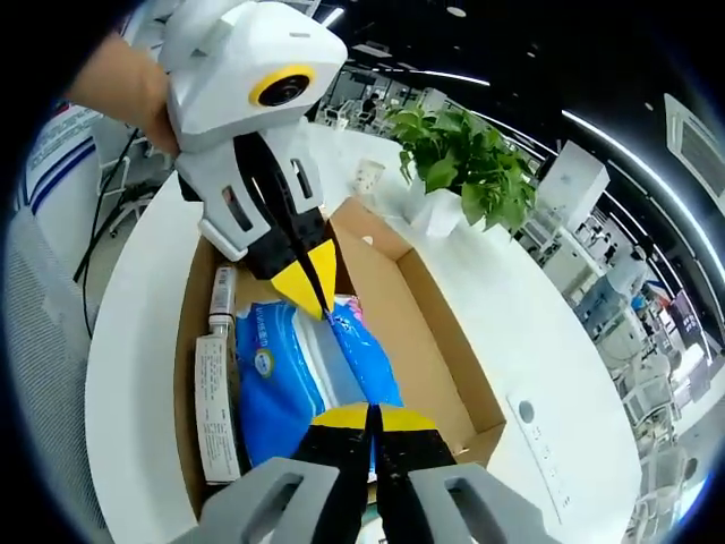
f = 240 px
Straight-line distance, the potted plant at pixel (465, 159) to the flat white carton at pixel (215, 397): 51.0 cm.
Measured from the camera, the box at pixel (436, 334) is 32.0 cm away.
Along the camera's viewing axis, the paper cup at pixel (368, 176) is 56.5 cm out.
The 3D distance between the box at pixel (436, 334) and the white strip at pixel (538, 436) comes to 25.6 cm.
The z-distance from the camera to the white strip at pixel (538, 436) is 26.5 cm.
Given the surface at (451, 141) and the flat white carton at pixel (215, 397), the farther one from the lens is the surface at (451, 141).
